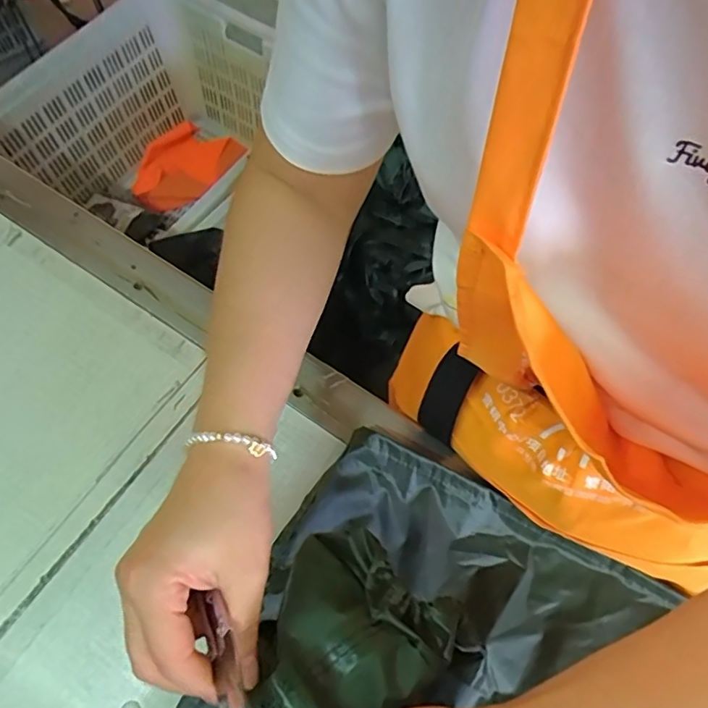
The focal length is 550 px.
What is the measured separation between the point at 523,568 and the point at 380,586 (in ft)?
0.559

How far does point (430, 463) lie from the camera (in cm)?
42.2

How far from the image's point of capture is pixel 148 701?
15.05 inches

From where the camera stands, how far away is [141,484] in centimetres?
43.8

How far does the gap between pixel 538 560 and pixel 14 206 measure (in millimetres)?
591

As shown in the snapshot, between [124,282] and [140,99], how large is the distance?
1.238m

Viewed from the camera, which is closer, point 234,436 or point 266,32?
point 234,436

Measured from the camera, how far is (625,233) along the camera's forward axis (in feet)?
0.685

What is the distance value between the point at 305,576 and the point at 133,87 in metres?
1.547

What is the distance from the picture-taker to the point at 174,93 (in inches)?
62.23

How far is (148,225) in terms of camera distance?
55.10 inches

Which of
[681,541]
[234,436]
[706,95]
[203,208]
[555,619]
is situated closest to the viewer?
[706,95]

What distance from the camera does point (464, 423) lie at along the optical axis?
404mm

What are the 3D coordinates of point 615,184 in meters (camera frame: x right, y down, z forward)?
(0.096, -0.062, 0.201)

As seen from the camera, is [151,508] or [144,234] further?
[144,234]

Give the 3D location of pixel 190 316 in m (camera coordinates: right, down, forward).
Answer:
(-0.150, -0.034, 0.504)

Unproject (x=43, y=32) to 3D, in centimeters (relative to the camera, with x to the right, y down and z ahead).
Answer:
(-97.8, -101.4, 173.5)

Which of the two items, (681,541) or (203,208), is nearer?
(681,541)

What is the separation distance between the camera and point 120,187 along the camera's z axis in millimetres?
1552

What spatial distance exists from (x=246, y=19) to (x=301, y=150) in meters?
1.308

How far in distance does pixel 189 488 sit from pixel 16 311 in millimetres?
325

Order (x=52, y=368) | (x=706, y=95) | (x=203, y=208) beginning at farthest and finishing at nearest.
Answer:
1. (x=203, y=208)
2. (x=52, y=368)
3. (x=706, y=95)

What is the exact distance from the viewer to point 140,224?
4.531 feet
